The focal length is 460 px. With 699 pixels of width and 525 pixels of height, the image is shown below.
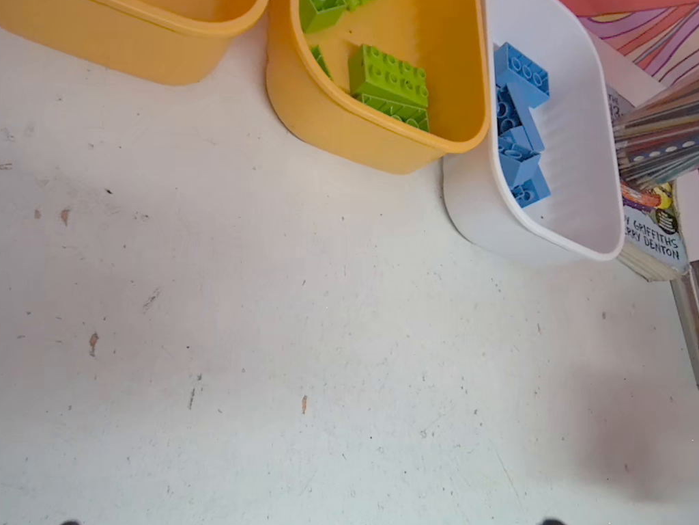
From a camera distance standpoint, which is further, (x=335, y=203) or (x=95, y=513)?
(x=335, y=203)

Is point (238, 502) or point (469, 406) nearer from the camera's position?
point (238, 502)

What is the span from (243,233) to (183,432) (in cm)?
11.5

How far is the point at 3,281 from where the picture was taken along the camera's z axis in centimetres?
20.4

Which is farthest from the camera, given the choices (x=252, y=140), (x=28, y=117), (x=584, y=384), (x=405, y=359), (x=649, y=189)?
(x=649, y=189)

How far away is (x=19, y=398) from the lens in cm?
19.5

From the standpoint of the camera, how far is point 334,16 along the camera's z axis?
0.35m

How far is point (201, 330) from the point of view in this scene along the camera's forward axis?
251mm

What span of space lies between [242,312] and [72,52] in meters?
0.16

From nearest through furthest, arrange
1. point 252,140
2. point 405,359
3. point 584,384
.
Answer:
1. point 252,140
2. point 405,359
3. point 584,384

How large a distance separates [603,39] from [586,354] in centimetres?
49.0

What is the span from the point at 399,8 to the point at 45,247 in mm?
353

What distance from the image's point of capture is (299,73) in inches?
10.61

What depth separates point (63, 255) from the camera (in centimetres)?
22.2

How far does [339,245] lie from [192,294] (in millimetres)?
110

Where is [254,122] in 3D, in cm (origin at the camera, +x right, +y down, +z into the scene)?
(-6.5, -8.7, 31.0)

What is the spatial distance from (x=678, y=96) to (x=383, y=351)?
0.41 metres

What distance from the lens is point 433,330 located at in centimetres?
35.0

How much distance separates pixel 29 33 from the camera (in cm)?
23.0

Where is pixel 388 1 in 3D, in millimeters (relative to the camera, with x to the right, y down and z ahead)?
(32, -214, 422)

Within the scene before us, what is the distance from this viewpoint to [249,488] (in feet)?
0.79

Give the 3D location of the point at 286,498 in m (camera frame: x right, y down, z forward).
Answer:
(-0.036, 0.125, 0.251)

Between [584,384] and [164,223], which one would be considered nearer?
[164,223]
